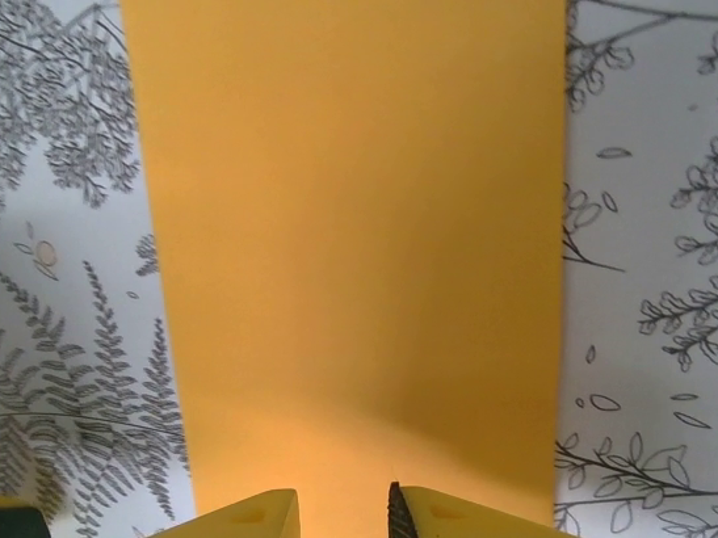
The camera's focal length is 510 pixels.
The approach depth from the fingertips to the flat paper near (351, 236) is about 3.6cm.
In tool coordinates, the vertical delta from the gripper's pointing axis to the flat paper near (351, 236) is 4.1cm up.
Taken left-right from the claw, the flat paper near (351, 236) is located 0.1cm right.
